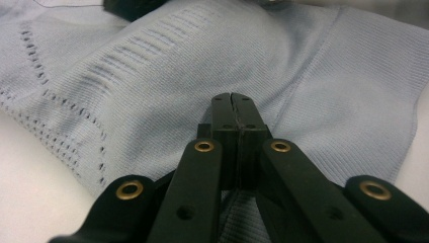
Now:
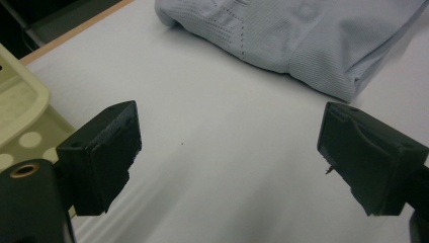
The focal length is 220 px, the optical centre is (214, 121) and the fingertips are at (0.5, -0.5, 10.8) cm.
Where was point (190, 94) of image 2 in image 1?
out of view
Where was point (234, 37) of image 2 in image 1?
[85, 168]
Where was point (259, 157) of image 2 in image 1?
out of view
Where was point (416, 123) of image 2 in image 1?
out of view
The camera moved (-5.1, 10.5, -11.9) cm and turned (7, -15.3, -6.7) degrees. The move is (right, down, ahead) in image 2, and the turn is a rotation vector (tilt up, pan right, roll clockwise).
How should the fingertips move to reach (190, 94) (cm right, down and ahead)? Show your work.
Same point in image 1: out of view, so can't triangulate
Depth ≈ 21.5 cm
Right of the camera = (x - centre x) * depth / focal length = (190 - 214) * 21.5 / 220 = -2.3 cm
Down from the camera = (y - centre y) * depth / focal length = (94 - 121) * 21.5 / 220 = -2.6 cm
From the fingertips = (right, down, depth) - fingertips = (-2.3, -2.6, 21.5) - (0.5, -0.5, 10.8) = (-2.8, -2.1, 10.7) cm
Between the fingers? no
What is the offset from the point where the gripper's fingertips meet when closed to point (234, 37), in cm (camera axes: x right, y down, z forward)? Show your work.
Same point in image 1: (85, 168)
Lens distortion: small
Corrected for the turn = (85, 168) rotated by (-7, 15.3, 6.7) degrees = (147, 179)
Parallax in y = 179 - 37 = 142 px
Pixels from centre = 179 - 121 = 58 px
Depth = (focal length * move down - pixels from centre * move ahead) / parallax = (220 * 10.5 - 58 * (-11.9)) / 142 = (2310 - (-690.2)) / 142 = 3000.2 / 142 = 21.1 cm
Right of the camera = (x - centre x) * depth / focal length = (234 - 214) * 21.1 / 220 = 1.9 cm
Down from the camera = (y - centre y) * depth / focal length = (37 - 121) * 21.1 / 220 = -8.1 cm
From the fingertips = (right, down, depth) - fingertips = (1.9, -8.1, 21.1) - (0.5, -0.5, 10.8) = (1.4, -7.6, 10.3) cm
Between the fingers? no
